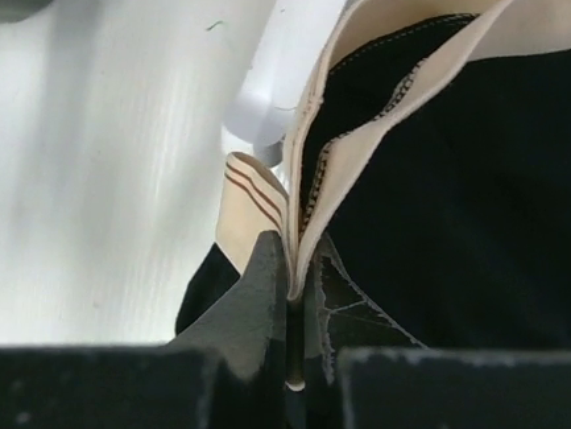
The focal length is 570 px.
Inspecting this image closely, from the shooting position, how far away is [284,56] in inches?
9.12

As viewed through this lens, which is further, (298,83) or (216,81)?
(216,81)

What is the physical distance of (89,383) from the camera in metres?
0.03

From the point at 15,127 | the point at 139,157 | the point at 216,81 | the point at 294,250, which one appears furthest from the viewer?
the point at 15,127

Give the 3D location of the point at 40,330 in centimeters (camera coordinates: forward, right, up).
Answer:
(32.8, -13.7, -6.5)

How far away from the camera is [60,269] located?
1.040 feet

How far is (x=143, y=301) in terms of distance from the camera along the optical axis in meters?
0.30

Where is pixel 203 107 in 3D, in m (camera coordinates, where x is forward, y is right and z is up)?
(0.271, -0.039, 0.051)

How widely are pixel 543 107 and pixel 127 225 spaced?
0.20 metres

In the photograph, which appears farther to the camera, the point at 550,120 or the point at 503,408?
the point at 550,120

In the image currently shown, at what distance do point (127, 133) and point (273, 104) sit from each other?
0.09 metres

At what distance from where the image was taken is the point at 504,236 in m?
0.21

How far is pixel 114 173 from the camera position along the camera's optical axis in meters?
0.29

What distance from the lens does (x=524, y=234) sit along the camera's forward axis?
215mm

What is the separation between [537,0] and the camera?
0.600 feet

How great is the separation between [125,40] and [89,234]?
0.339 ft

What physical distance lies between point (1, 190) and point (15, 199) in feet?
0.04

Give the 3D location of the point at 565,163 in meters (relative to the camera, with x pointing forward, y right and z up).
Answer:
(0.203, 0.102, 0.019)

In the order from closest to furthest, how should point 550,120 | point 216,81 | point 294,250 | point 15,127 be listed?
point 294,250
point 550,120
point 216,81
point 15,127

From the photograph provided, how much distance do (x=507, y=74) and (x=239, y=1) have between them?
0.409 ft

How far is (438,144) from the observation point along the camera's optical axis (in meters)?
0.22

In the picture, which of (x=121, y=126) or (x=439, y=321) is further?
(x=121, y=126)

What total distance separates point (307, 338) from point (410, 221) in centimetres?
14.3
